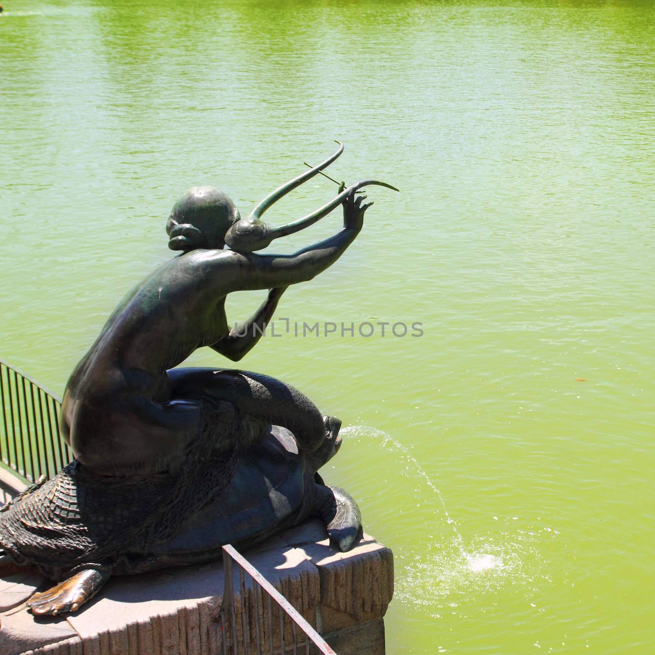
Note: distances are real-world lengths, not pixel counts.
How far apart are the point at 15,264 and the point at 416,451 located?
6.54 m

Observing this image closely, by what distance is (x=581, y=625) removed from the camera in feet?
17.7

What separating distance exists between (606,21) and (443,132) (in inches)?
773

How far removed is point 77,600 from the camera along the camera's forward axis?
3.97 metres

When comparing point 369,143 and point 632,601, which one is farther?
point 369,143

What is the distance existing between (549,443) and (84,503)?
423 cm

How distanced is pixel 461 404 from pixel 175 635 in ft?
14.4

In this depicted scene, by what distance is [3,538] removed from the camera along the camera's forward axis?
4.26 metres

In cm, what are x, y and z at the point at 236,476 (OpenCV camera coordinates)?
(-45, 72, 454)

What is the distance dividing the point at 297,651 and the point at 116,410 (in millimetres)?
1352

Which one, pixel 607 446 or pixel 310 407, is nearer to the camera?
pixel 310 407

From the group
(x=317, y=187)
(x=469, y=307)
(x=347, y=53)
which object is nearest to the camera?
(x=469, y=307)

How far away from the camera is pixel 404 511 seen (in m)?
6.54

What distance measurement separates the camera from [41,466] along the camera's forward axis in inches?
283

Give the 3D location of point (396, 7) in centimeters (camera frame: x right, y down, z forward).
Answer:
(297, -1368, 3981)

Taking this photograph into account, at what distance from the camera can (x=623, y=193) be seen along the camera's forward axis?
14.3 metres

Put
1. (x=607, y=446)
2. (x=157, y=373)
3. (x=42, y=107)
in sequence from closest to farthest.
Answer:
(x=157, y=373) < (x=607, y=446) < (x=42, y=107)

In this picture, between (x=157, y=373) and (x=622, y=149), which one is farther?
(x=622, y=149)

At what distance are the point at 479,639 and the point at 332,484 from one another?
192 cm

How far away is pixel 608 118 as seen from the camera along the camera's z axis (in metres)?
19.2

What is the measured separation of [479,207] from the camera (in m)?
13.7

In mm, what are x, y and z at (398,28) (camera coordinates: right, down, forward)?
(2594, -10922, 34000)

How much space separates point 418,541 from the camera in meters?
6.18
